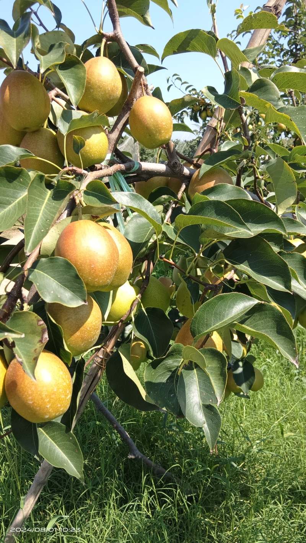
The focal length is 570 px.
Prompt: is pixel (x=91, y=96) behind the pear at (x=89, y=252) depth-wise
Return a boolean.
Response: True

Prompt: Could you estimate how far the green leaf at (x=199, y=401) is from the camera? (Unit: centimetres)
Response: About 65.2 centimetres

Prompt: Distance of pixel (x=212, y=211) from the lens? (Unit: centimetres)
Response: About 68.4 centimetres

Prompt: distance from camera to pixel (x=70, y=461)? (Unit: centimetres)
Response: About 63.1 centimetres

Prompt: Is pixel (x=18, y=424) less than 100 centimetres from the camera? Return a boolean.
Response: True

